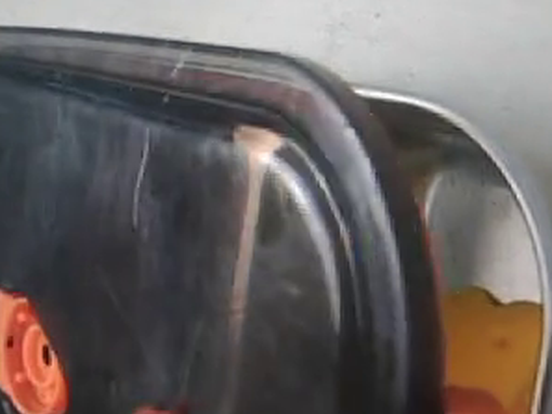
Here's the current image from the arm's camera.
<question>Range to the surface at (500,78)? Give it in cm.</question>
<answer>About 21.8 centimetres.</answer>
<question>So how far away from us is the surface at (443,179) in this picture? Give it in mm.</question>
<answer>About 227 millimetres from the camera.</answer>
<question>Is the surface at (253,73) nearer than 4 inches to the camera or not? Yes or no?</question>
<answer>No</answer>
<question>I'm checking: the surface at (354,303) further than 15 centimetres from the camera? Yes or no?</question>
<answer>No</answer>
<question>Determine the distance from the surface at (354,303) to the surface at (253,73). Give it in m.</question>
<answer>0.042 metres or so.</answer>
